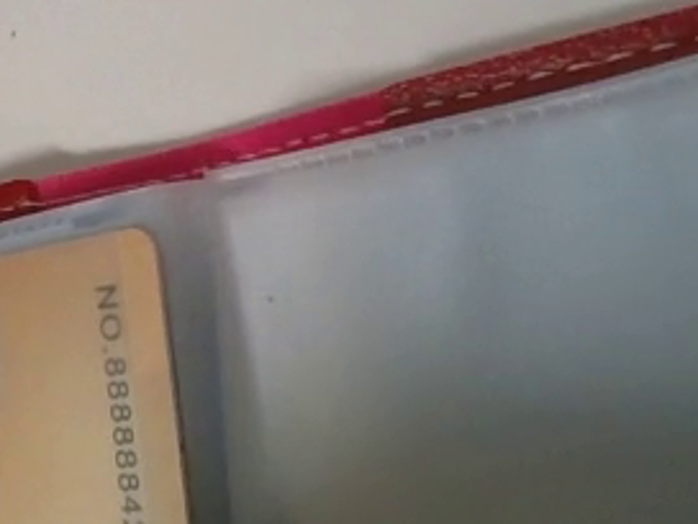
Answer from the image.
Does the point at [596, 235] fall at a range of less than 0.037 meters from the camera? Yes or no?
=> No.
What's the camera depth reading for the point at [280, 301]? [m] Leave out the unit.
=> 0.102
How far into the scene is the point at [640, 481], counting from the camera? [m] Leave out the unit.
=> 0.087
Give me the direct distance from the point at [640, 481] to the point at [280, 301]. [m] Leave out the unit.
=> 0.036
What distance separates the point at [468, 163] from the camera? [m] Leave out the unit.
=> 0.093
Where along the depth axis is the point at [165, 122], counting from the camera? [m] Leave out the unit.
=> 0.108
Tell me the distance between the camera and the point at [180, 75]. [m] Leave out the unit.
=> 0.107
